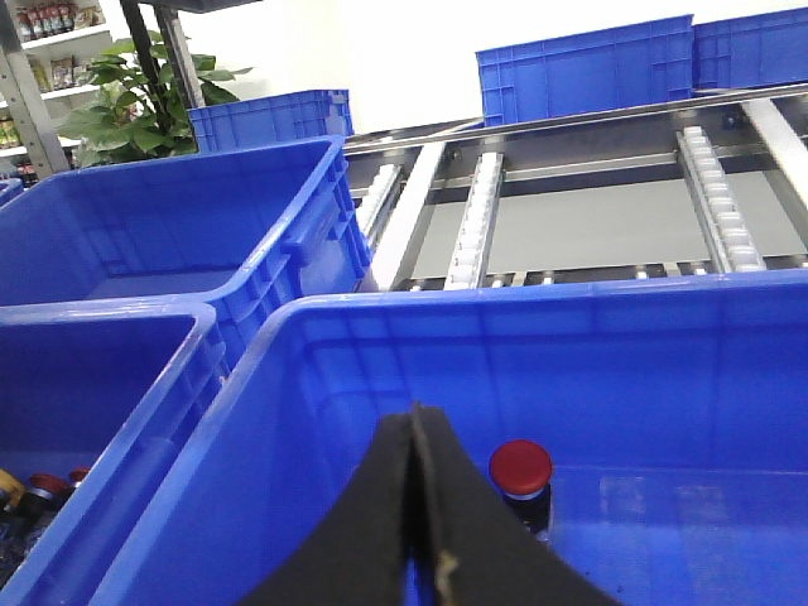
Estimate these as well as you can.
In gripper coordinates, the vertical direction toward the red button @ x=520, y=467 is down.
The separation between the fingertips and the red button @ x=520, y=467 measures 29.0 centimeters.
